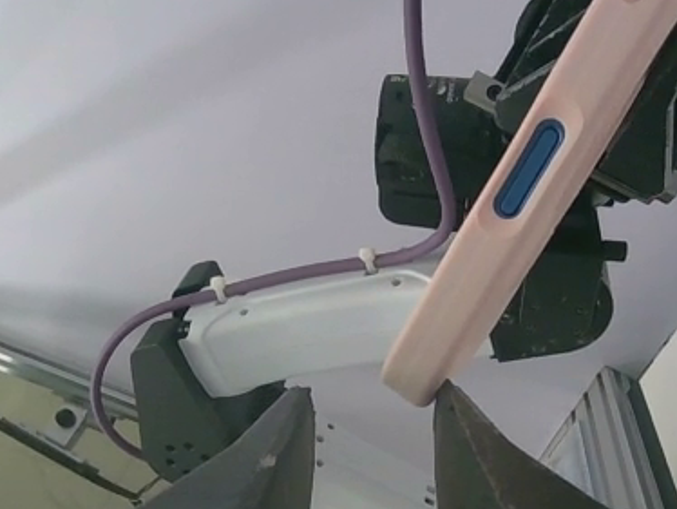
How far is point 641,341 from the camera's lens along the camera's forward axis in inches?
30.42

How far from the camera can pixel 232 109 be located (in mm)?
718

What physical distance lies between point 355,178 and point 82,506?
8.576 feet

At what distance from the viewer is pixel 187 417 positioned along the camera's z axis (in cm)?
41.1

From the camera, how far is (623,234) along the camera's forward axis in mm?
722

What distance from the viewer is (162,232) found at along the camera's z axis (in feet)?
2.606

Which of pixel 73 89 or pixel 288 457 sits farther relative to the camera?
pixel 73 89

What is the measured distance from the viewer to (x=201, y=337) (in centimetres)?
39.5

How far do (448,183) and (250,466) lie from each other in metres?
0.238

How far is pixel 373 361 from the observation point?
38.7 centimetres

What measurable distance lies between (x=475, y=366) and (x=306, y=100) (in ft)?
1.174

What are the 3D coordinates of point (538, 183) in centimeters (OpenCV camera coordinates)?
(3.8, -1.3, 13.2)

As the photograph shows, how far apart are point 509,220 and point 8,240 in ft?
2.651

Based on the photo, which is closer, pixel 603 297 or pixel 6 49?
pixel 603 297

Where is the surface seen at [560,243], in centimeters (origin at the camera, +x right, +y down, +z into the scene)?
(10.3, -0.5, 32.5)

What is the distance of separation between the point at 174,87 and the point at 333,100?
0.158 m

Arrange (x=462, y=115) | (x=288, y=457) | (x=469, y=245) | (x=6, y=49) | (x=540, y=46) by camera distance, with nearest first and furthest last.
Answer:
(x=288, y=457), (x=469, y=245), (x=540, y=46), (x=462, y=115), (x=6, y=49)

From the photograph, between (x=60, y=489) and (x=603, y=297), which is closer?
(x=603, y=297)

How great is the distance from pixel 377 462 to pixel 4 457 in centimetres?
289.8

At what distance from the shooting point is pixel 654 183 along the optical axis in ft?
0.710

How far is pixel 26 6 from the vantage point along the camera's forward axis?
27.71 inches

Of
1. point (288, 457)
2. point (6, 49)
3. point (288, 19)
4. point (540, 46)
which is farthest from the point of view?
point (6, 49)

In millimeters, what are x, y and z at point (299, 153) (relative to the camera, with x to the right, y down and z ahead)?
(-38, -101, 727)
